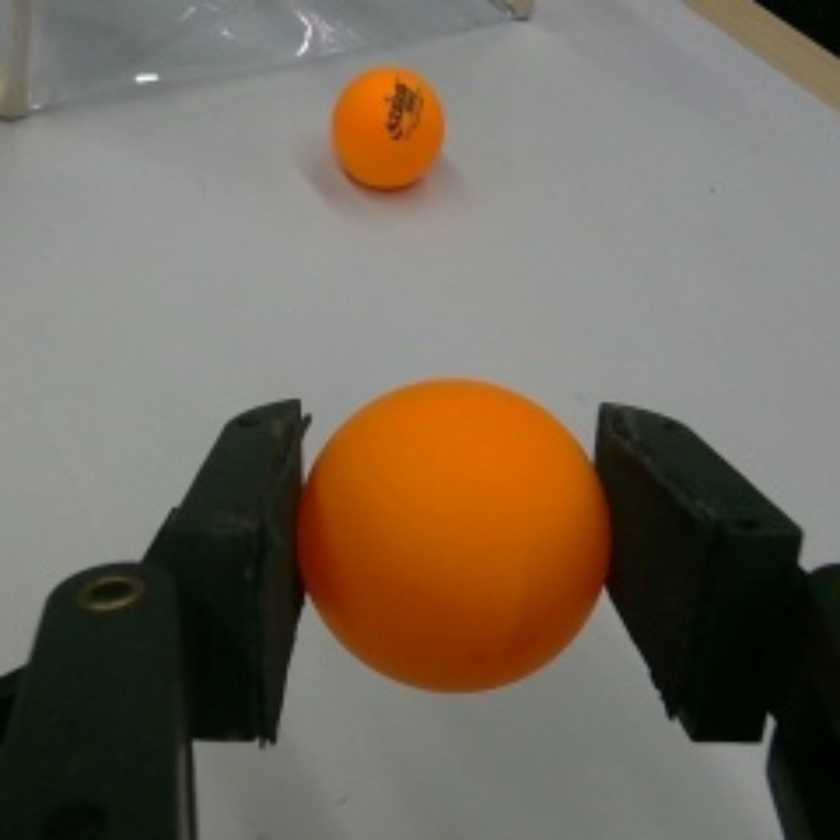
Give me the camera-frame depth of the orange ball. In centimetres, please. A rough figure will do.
8 cm
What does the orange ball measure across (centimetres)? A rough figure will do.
4 cm
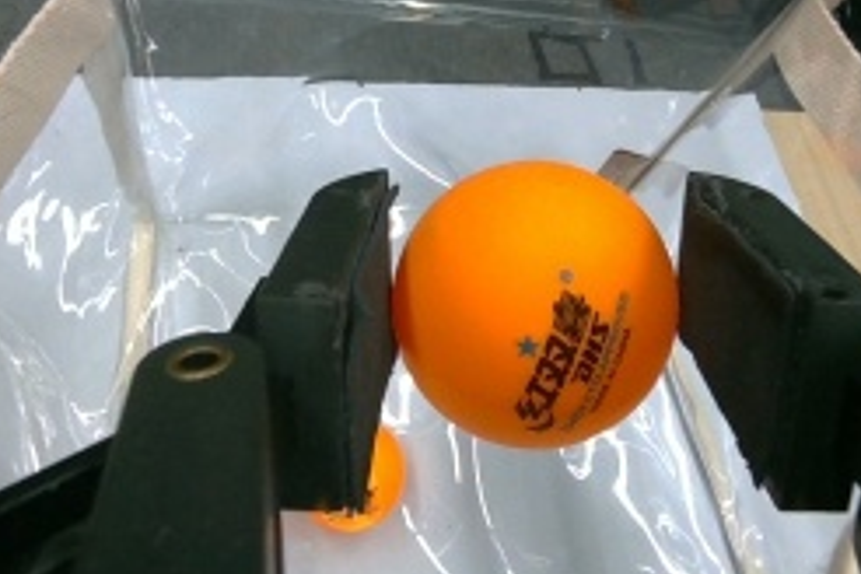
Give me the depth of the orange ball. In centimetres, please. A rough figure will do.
8 cm
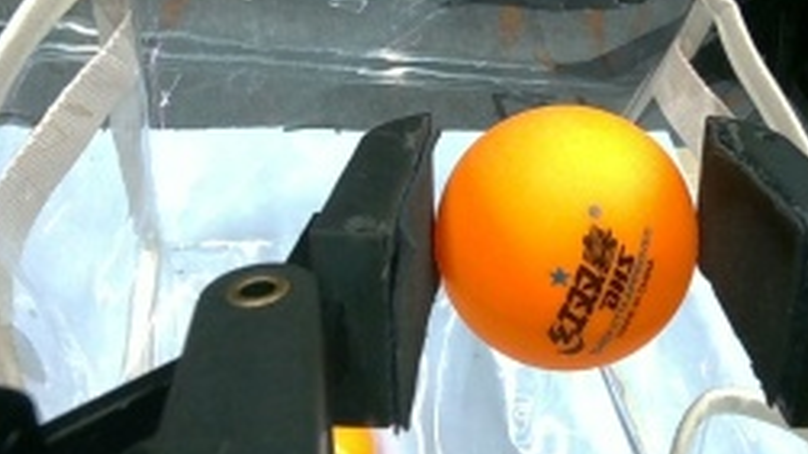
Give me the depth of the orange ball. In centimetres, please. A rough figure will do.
8 cm
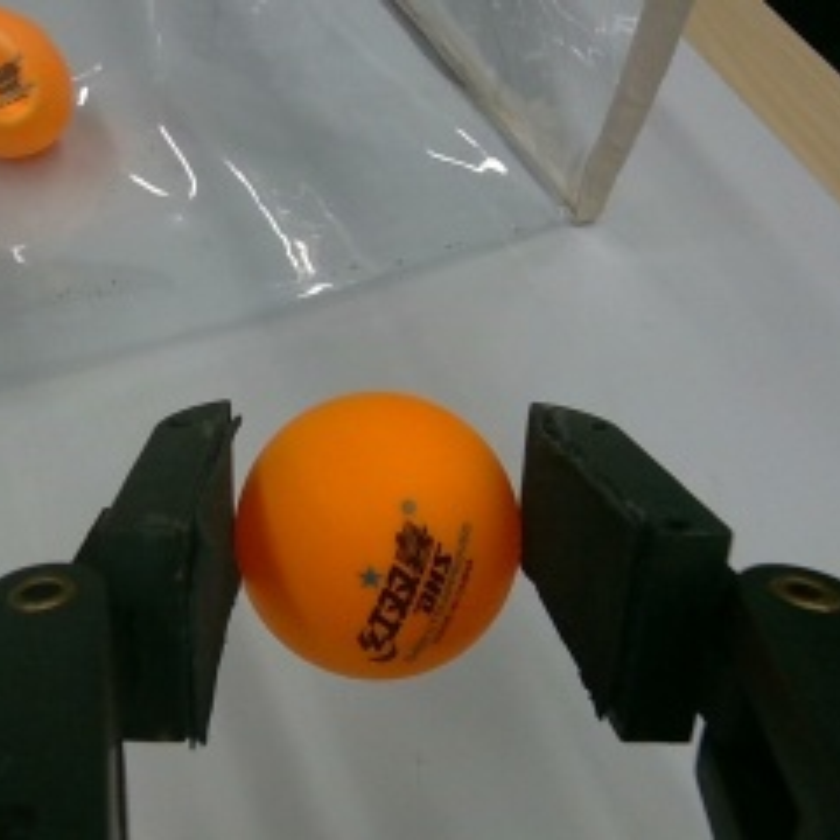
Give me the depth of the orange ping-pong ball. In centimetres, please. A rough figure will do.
8 cm
